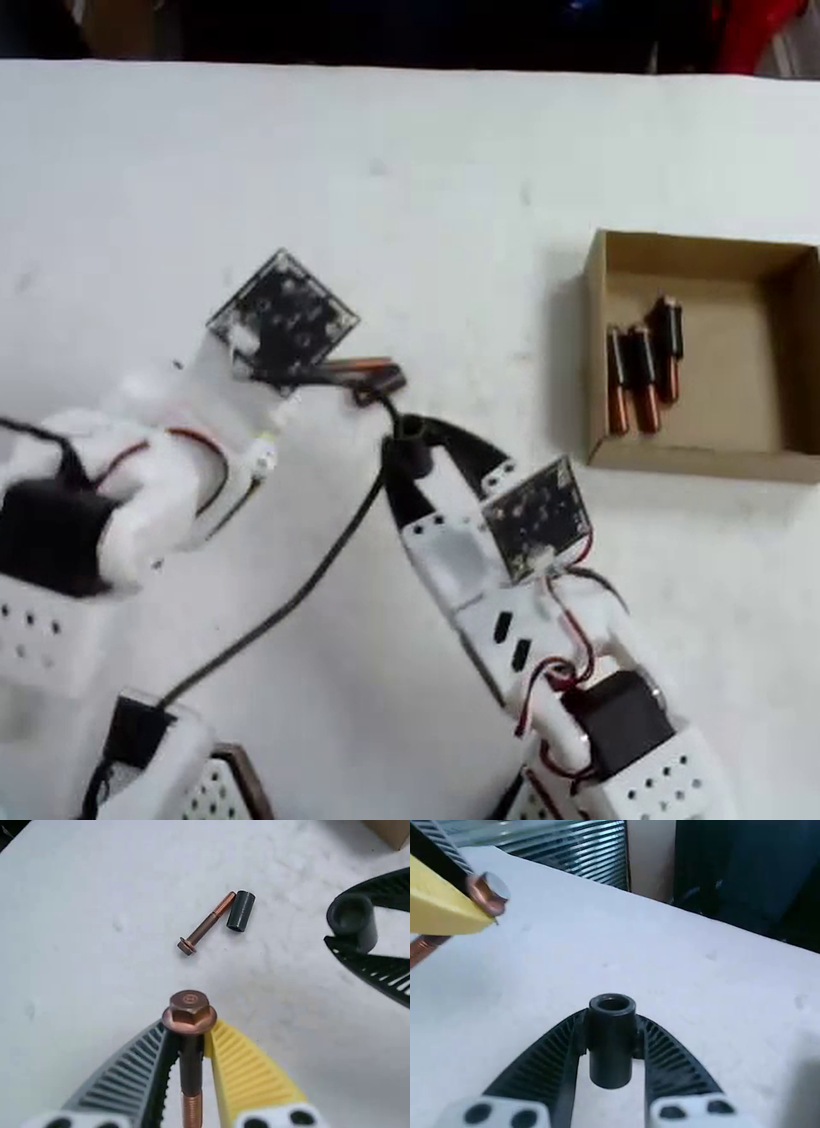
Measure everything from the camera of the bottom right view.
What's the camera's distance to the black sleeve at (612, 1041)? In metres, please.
In camera coordinates, the black sleeve at (612, 1041) has a depth of 0.116 metres.
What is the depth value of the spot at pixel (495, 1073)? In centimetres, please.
In camera coordinates, the spot at pixel (495, 1073) has a depth of 24.3 centimetres.
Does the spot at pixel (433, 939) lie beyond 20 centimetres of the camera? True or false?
false
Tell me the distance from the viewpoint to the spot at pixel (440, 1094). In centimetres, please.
In camera coordinates, the spot at pixel (440, 1094) has a depth of 22.7 centimetres.
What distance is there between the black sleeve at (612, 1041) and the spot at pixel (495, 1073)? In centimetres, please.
Measured in 3D, the distance from the black sleeve at (612, 1041) to the spot at pixel (495, 1073) is 17.2 centimetres.
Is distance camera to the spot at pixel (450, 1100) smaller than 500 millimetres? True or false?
true
